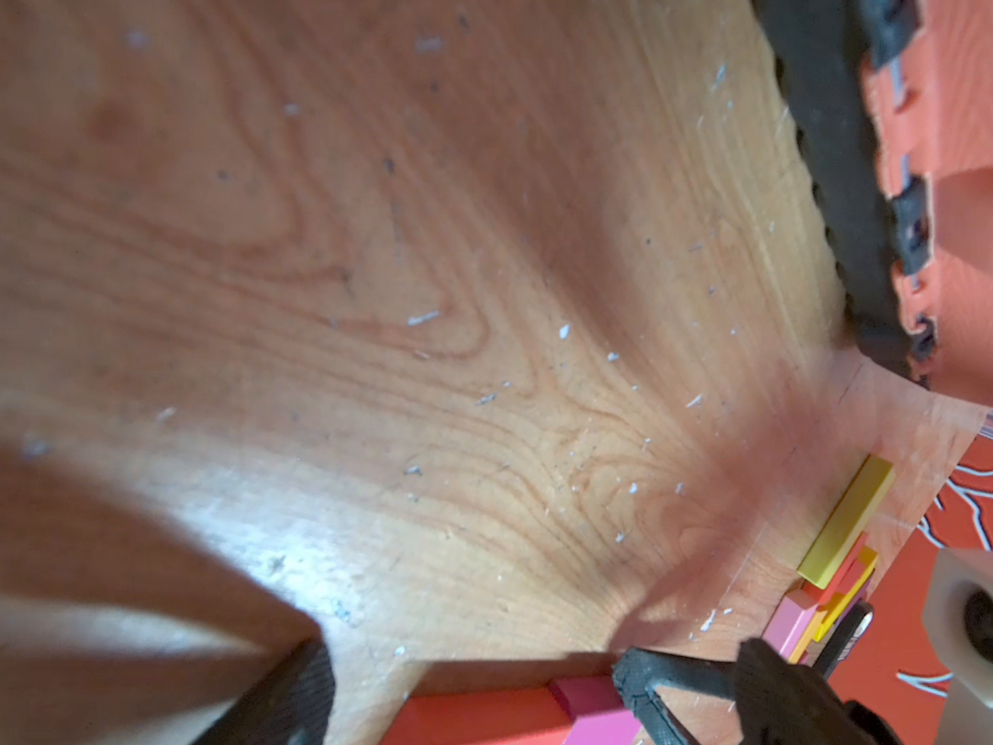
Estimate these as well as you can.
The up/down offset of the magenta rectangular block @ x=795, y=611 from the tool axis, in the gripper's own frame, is 17 cm down.
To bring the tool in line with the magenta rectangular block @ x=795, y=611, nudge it right.
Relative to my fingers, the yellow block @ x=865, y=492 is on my right.
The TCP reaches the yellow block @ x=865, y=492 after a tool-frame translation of 22 cm right, 10 cm down and 18 cm forward.
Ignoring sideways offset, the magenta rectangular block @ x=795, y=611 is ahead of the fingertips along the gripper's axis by 16 cm.
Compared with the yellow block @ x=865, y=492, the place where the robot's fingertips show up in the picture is lower.
